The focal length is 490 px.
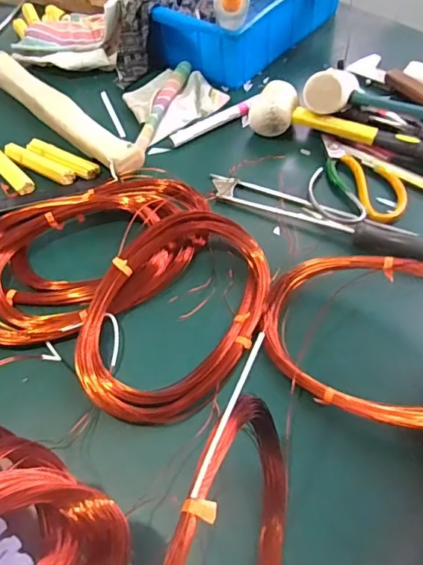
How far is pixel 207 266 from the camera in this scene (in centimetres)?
49.1

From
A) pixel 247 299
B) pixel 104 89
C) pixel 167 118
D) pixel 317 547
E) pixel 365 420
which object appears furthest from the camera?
pixel 104 89

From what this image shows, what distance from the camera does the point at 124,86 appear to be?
0.68 m

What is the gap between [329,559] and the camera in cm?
34.0

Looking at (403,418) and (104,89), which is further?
(104,89)

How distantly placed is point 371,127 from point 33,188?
0.39 m

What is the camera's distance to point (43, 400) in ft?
1.41

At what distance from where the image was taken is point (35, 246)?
0.51 metres

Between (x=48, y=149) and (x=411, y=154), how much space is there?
1.376ft

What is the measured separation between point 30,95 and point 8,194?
0.530 feet

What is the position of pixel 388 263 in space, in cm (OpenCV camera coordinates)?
(14.9, -1.6, 42.0)

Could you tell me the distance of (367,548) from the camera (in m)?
0.35

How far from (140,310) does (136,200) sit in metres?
0.12

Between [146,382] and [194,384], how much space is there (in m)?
0.04

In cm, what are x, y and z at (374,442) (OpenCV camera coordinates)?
(12.3, 12.0, 37.9)

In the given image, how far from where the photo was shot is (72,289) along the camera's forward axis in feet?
1.63

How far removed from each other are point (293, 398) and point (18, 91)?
1.805ft

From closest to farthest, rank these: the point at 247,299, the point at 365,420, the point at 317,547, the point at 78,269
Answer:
the point at 317,547, the point at 365,420, the point at 247,299, the point at 78,269

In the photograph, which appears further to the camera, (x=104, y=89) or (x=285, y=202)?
(x=104, y=89)

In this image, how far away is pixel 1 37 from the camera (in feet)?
2.55

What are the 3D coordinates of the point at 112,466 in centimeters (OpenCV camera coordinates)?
(-7.7, 14.3, 38.7)

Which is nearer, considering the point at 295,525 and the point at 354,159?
the point at 295,525

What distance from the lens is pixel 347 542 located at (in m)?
0.35
